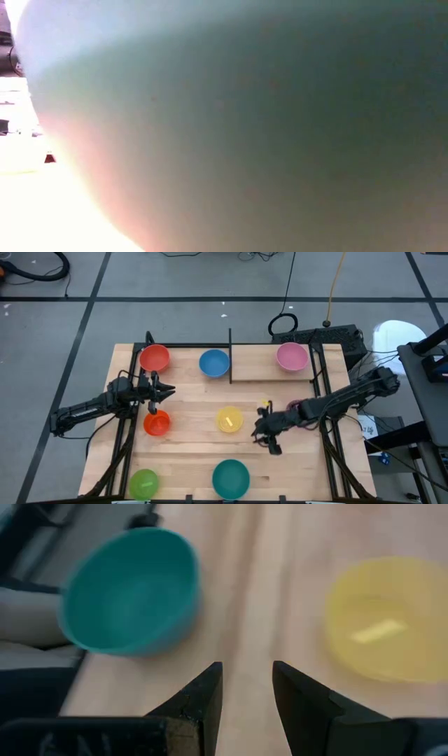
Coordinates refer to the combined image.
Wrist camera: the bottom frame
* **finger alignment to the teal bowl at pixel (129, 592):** 0.129 m left, then 0.003 m up
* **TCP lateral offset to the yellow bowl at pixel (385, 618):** 0.151 m right
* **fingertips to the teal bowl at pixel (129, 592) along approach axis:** 0.183 m
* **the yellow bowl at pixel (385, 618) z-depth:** 0.226 m
